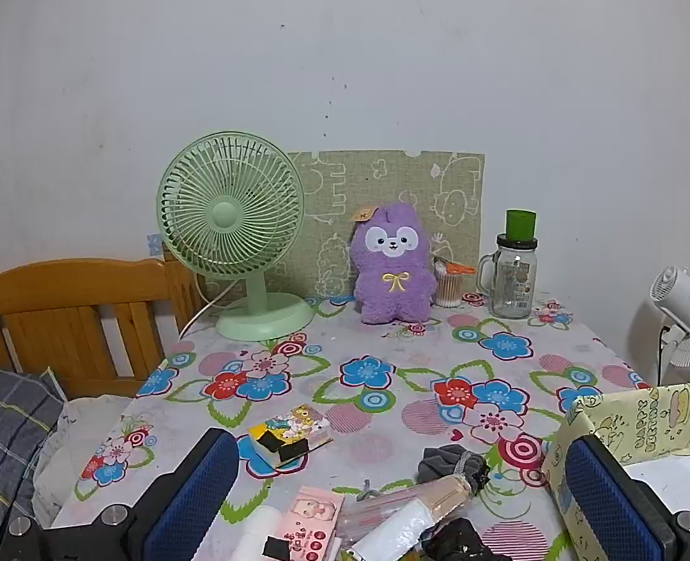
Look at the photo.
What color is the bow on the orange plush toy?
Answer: The plush is purple; its bow is yellow.
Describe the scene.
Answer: A table with a colorful floral cloth stands against a pale wall, holding several household items, including a fan, a plush toy and a glass jar. Assorted small packages lie near the front, and a patterned box sits on the right. Part of a wooden bed or bench is visible on the left, and dark blue gripper fingers reach in from the bottom.
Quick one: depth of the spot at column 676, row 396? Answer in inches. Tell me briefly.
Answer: 9.9 in from the camera.
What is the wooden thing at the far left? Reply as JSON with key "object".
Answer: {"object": "slatted wooden headboard or bench back"}
